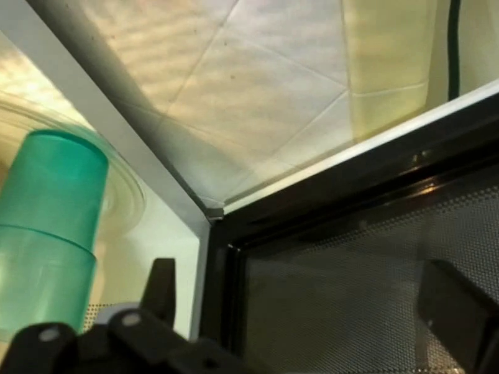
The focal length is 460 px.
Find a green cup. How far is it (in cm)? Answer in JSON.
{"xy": [23, 255], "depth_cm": 28.0}
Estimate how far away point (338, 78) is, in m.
0.33
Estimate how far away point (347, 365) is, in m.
0.36
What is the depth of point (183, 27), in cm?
30.3
